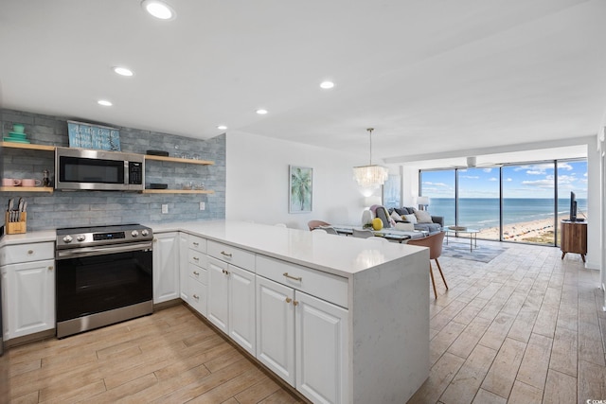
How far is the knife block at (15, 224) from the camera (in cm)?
256.5
